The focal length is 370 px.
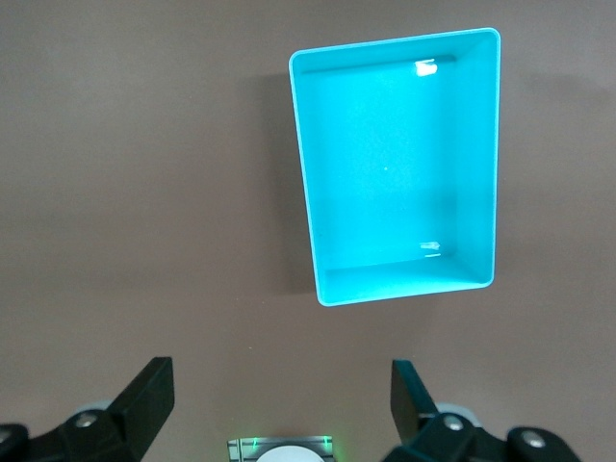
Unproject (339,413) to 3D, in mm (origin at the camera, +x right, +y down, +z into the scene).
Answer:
(53, 331, 679)

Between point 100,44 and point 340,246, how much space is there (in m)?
0.439

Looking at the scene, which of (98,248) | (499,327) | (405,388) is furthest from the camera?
(499,327)

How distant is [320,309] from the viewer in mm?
617

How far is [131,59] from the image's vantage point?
50.3 cm

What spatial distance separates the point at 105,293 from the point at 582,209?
0.772m

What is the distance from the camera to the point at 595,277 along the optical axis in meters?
0.613

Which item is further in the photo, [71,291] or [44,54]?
[71,291]

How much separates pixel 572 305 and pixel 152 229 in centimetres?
70.3

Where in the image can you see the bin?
(307,172)

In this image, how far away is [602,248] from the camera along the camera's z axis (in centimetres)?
59.9

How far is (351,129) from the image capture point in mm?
537

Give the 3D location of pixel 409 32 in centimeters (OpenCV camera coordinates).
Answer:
(13.5, -27.2, 50.3)

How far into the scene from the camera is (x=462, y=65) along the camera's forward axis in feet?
1.619

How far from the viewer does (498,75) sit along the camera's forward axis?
41.8 cm

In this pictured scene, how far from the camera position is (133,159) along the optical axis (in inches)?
21.30

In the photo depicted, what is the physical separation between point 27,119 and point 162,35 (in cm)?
22.9

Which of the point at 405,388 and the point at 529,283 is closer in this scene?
the point at 405,388
